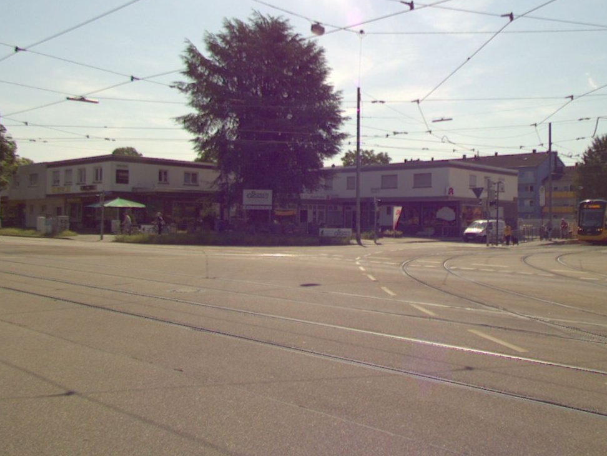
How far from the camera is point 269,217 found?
53942 mm

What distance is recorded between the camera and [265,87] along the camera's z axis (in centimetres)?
5091

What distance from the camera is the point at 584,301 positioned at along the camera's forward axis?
12176 millimetres

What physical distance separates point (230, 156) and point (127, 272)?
3314 cm

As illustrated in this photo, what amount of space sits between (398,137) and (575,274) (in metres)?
9.93

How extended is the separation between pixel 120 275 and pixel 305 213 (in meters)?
49.7

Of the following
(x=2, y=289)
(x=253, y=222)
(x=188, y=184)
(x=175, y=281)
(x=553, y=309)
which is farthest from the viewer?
(x=188, y=184)

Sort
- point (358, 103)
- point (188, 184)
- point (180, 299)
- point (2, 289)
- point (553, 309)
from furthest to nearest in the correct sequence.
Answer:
point (188, 184), point (358, 103), point (2, 289), point (180, 299), point (553, 309)

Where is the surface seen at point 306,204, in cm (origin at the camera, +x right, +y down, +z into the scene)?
(39, -249, 6663)

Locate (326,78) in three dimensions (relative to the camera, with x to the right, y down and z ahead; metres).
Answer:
(2.14, -13.15, 55.98)

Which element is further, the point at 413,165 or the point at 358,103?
the point at 413,165

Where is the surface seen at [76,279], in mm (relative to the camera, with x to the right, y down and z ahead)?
(-5545, 1219, 15933)

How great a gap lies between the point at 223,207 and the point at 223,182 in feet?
9.80

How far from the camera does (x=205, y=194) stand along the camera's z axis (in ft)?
213

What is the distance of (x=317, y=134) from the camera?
48.4 meters

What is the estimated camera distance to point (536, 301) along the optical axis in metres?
12.1

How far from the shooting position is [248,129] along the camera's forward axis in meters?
48.5

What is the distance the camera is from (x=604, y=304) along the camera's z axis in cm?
1171

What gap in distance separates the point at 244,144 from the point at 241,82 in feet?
17.4

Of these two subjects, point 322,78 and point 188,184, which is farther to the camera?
point 188,184

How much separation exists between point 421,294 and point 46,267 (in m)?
13.0

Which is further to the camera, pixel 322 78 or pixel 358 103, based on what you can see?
pixel 322 78

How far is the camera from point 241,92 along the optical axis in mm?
50176
